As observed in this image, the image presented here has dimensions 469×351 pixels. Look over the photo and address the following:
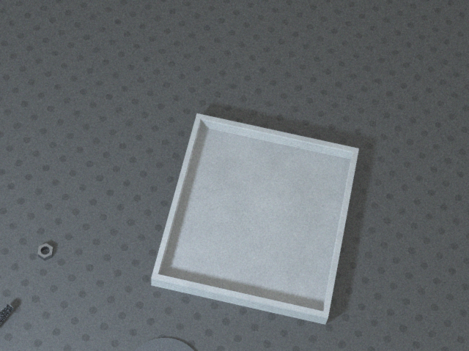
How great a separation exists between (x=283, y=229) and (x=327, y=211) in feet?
0.19

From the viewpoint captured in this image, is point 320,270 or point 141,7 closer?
point 320,270

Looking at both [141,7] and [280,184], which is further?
[141,7]

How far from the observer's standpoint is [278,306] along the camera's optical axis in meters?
1.16

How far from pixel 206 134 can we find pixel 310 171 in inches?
5.33

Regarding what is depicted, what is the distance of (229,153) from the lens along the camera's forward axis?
1.27 m

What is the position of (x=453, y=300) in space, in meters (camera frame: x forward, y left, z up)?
(1.199, -0.251, -0.144)

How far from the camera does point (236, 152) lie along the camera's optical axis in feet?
4.17

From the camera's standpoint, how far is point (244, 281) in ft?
3.91

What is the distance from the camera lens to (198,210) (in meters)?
1.23

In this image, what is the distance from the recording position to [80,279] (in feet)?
3.88

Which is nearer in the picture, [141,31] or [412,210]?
[412,210]

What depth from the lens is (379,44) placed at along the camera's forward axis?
1.37 metres

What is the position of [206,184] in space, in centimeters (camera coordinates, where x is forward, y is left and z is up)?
(124.8, 3.4, -1.1)

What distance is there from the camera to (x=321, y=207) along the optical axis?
4.079ft

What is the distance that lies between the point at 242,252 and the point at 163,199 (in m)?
0.12

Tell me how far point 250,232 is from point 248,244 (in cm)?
1.6

